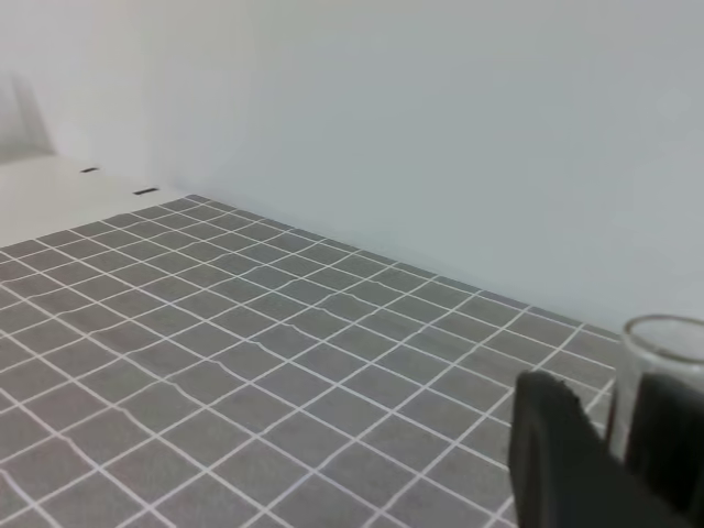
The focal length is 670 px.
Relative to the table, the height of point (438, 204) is 69 mm.
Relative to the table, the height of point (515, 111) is 162 mm.
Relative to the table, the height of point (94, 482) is 0 mm.
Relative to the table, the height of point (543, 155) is 131 mm.
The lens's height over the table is 253 mm.
